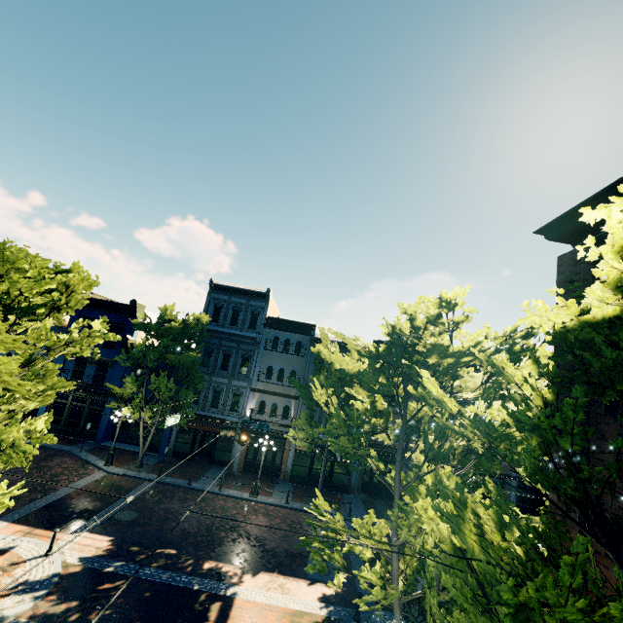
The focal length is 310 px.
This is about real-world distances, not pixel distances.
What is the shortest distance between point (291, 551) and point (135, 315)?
20.6m

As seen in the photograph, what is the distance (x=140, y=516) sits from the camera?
15.4 meters

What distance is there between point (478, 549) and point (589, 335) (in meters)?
2.62

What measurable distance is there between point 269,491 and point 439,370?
17.5m

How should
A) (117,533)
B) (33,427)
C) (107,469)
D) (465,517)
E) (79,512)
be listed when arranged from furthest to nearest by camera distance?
1. (107,469)
2. (79,512)
3. (117,533)
4. (33,427)
5. (465,517)

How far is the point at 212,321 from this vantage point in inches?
1038

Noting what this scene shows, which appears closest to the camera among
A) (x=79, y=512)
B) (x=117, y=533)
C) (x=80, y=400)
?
(x=117, y=533)

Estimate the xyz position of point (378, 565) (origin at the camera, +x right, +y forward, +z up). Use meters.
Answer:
(1.82, 8.52, -6.93)

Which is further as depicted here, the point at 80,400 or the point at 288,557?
the point at 80,400

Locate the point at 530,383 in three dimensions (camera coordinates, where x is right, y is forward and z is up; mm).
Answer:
(3522, 5020, -1153)

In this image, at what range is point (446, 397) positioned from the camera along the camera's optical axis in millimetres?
3836

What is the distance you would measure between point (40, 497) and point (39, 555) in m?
5.10

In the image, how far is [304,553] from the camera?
1491cm

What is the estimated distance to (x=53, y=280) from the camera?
6727 millimetres

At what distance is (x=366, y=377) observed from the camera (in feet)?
29.4

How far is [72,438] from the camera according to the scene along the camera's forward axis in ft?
79.0

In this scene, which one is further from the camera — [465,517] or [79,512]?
[79,512]

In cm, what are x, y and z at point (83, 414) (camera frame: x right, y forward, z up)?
(-1797, 2452, -808)

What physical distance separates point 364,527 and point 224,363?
61.0ft

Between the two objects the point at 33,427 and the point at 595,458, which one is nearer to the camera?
the point at 595,458

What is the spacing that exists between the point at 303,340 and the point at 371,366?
1722 cm

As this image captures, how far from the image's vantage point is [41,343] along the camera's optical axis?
8.63 metres

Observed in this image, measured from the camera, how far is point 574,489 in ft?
12.4
